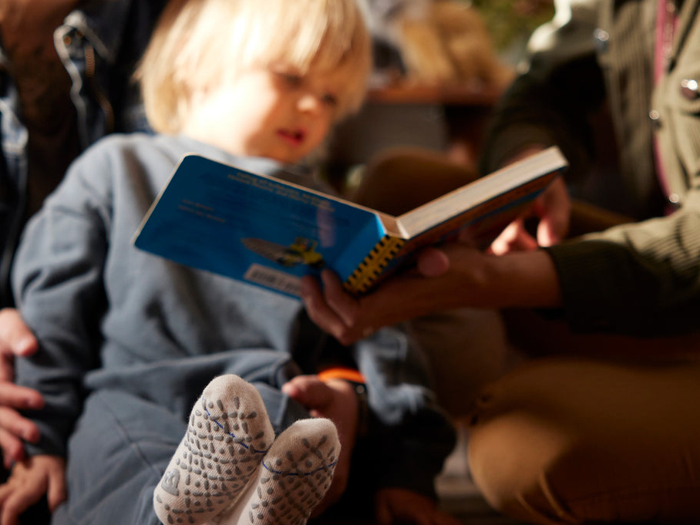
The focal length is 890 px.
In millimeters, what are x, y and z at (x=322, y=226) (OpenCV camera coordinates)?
(-24, -31, 760)

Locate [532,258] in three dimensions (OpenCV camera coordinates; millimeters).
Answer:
(182, -4, 898)

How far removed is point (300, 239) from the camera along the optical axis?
789 mm

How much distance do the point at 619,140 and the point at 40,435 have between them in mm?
853

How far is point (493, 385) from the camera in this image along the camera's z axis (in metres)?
1.03

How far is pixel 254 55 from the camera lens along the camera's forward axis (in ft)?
3.28

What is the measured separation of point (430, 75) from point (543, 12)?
63 centimetres

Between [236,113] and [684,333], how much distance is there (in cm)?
54

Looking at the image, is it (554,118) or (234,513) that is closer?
(234,513)

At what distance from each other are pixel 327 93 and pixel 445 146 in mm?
1627

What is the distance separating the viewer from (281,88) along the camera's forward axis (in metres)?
1.01

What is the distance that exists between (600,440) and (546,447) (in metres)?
0.05

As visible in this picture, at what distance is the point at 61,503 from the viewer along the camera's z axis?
848mm

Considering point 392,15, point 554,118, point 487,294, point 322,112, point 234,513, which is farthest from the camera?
point 392,15

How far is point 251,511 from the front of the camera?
65cm

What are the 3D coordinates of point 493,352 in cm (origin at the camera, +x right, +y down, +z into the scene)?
(20, 12, 124)

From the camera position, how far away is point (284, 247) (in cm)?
80

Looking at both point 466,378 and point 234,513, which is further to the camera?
point 466,378

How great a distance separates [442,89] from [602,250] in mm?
1567

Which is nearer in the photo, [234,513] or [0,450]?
[234,513]

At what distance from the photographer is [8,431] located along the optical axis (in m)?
0.88

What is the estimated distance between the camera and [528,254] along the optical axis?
90cm

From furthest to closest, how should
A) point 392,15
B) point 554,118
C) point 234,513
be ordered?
point 392,15, point 554,118, point 234,513
